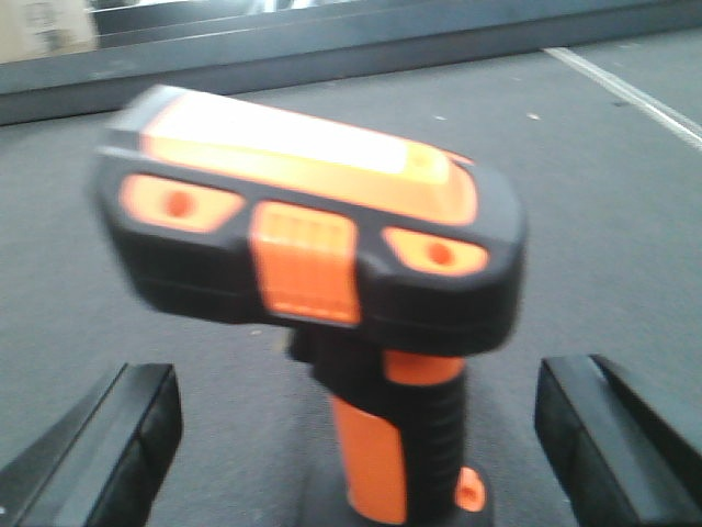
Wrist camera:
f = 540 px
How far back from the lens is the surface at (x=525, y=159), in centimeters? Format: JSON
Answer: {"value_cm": 49.0}
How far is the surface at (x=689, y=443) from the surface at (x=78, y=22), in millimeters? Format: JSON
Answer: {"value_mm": 970}
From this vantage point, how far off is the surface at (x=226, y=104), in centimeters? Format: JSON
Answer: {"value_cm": 15.0}
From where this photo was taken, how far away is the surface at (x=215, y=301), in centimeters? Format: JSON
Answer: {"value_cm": 12.8}
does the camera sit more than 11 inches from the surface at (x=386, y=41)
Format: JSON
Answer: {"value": true}
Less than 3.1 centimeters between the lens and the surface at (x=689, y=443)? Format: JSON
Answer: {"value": false}
